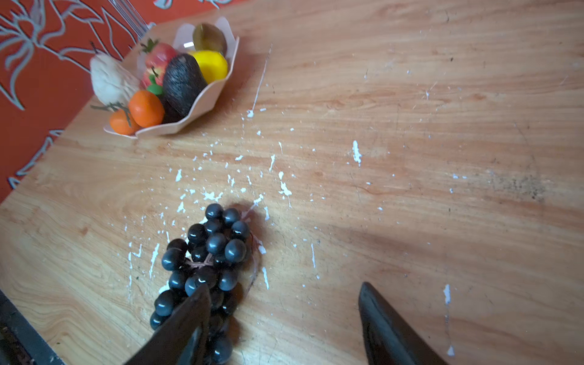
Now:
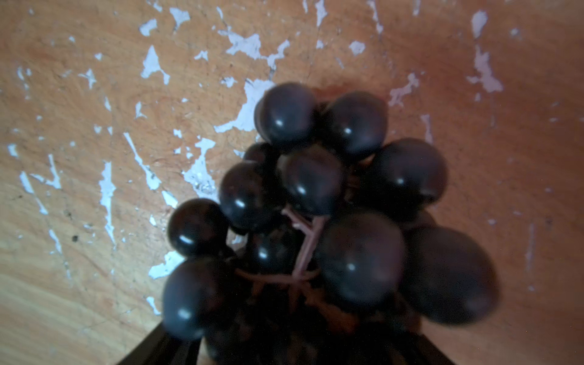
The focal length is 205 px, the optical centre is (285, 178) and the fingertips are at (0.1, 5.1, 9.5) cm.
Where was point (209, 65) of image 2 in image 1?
[198, 204]
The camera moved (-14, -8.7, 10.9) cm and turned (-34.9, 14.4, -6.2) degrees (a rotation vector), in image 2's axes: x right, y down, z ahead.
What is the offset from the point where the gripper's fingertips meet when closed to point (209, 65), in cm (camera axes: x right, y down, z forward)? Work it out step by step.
Match in image 1: (198, 204)
Lens distortion: small
Without the rotation = (198, 204) rotated by (34.9, -14.4, 6.2) degrees = (112, 45)
Shift in x = 112 - 209 = -97 px
Pixels from centre = 112 - 285 = -173 px
Depth = (focal length * move right - pixels from centre * move ahead) / shift = (205 * (-14) - (-173) * 10.9) / (-97) = (-2870 - (-1885.7)) / (-97) = -984.3 / (-97) = 10.1 cm
Right of the camera ≈ -3.8 cm
Down from the camera ≈ -5.2 cm
From the fingertips = (right, down, depth) - fingertips = (-3.8, -5.2, 10.1) - (0.1, 5.1, 9.5) = (-3.9, -10.3, 0.6) cm
If I closed now, would that point be between the fingertips? no
